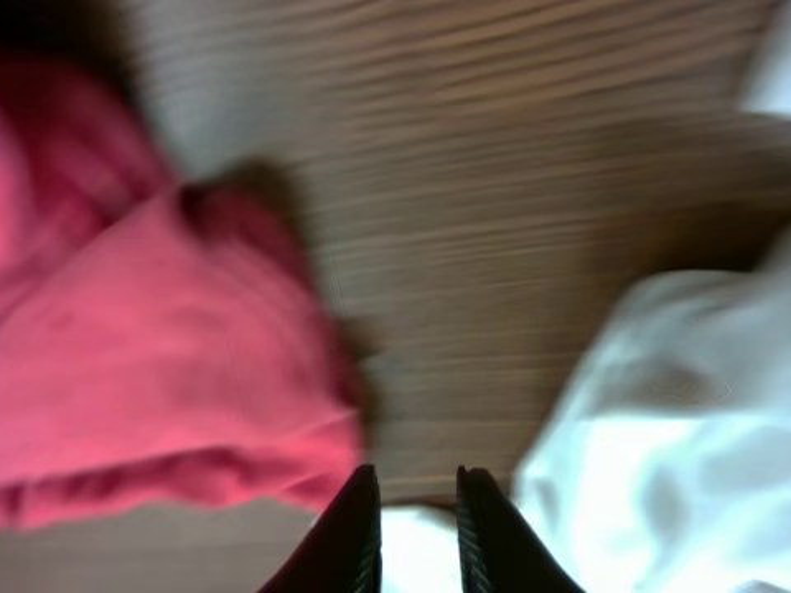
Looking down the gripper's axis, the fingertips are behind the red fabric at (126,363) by 7 centimeters.
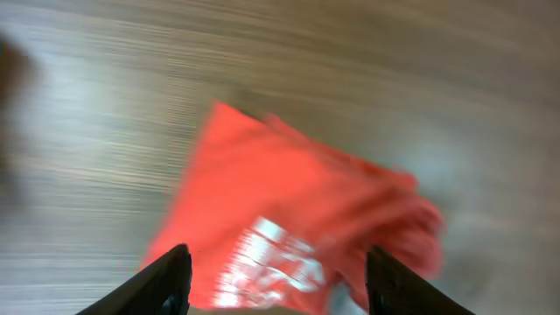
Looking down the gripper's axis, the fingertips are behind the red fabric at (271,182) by 16 centimeters.
